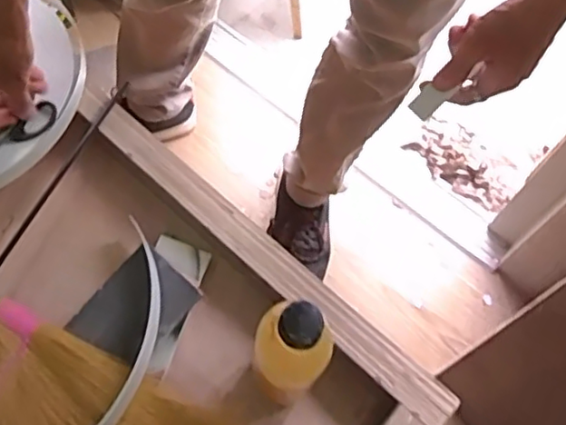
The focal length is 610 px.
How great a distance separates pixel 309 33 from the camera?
131.8 cm

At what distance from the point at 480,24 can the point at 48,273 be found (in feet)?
1.523

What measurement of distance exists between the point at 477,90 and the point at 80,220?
0.412m

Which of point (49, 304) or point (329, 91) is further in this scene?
point (329, 91)

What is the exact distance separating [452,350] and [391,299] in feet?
0.368

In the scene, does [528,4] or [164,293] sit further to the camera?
[164,293]

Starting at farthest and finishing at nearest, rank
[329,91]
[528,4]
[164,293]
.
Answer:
[329,91]
[164,293]
[528,4]

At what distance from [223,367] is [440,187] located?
0.703 metres

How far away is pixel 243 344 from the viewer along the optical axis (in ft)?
1.998

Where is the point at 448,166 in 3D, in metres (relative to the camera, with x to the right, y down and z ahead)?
(0.309, -0.094, 1.197)

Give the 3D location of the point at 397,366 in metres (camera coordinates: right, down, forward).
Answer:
(0.096, 0.127, 0.574)

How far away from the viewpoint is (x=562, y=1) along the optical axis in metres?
0.474

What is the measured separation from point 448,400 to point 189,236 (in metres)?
0.278

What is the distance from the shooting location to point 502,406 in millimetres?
958

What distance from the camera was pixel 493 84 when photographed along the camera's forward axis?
0.539m

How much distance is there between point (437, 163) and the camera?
120.1cm

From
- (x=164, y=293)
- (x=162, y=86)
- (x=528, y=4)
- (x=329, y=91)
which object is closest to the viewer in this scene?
(x=528, y=4)

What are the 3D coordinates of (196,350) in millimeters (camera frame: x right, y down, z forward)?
(-84, 124, 604)

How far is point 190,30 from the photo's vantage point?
2.825 ft

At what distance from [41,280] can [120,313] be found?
9.1 centimetres

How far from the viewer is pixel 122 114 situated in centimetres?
64.8

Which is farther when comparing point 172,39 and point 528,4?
point 172,39

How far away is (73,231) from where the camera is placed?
0.636m
